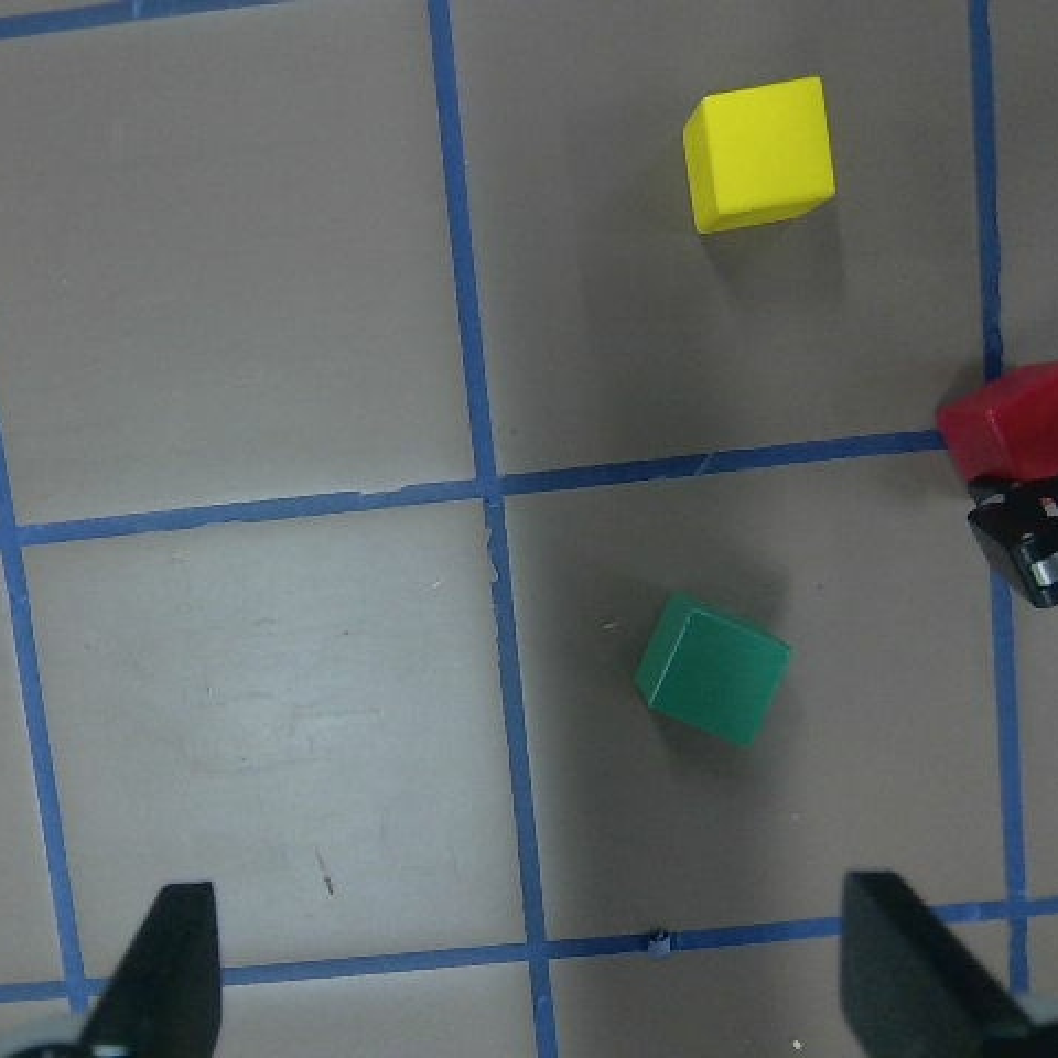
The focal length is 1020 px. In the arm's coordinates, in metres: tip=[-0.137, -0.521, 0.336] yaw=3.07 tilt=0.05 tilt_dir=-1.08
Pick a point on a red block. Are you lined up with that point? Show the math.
Red block: pixel (1041, 419)
Spot straight below the gripper: (493, 602)
Offset right in the image ≈ 0.234 m
Offset up in the image ≈ 0.082 m
Image right, in the arm's axes = (cos(yaw), sin(yaw)) = (cos(3.07), sin(3.07)) = (-0.997, 0.072)
Image up, in the arm's axes = (-sin(yaw), cos(yaw)) = (-0.072, -0.997)
Move = offset right × image right + offset up × image up = 0.234 × (-0.997, 0.072) + 0.082 × (-0.072, -0.997) = (-0.239, -0.065) m
New position = tip + move = (-0.137, -0.521) + (-0.239, -0.065) = (-0.376, -0.586) m
Distance to move = √((-0.239)² + (-0.065)²) = 0.248 m
Lined up (within 0.02 m)? 0.248 ≥ 0.02, so no
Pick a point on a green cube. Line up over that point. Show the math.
Green cube: pixel (713, 671)
Spot straight below the gripper: (493, 602)
Offset right in the image ≈ 0.096 m
Offset up in the image ≈ -0.025 m
Image right, in the arm's axes = (cos(yaw), sin(yaw)) = (cos(3.07), sin(3.07)) = (-0.997, 0.072)
Image up, in the arm's axes = (-sin(yaw), cos(yaw)) = (-0.072, -0.997)
Move = offset right × image right + offset up × image up = 0.096 × (-0.997, 0.072) + (-0.025) × (-0.072, -0.997) = (-0.094, 0.032) m
New position = tip + move = (-0.137, -0.521) + (-0.094, 0.032) = (-0.231, -0.489) m
Distance to move = √((-0.094)² + 0.032²) = 0.099 m
Already lined up (within 0.02 m)? 0.099 ≥ 0.02, so no
